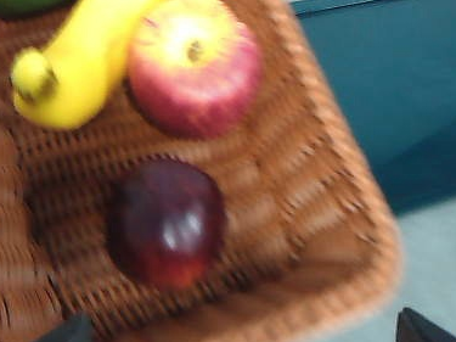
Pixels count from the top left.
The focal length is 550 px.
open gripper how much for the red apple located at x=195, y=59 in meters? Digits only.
0.069

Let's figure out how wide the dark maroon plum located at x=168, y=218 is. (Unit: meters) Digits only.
0.053

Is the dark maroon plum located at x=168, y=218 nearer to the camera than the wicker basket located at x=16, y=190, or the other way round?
dark maroon plum

